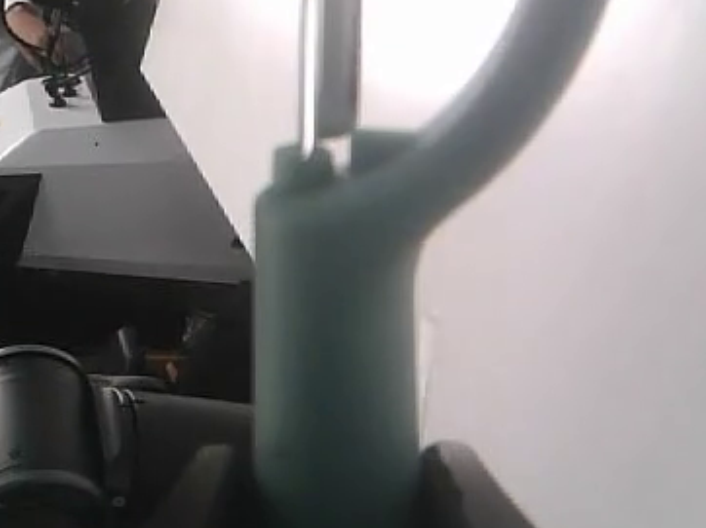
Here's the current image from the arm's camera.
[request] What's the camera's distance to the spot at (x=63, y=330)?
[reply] 5.7 feet
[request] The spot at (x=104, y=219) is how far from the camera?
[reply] 5.4 feet
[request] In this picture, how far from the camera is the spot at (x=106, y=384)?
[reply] 1.5 feet
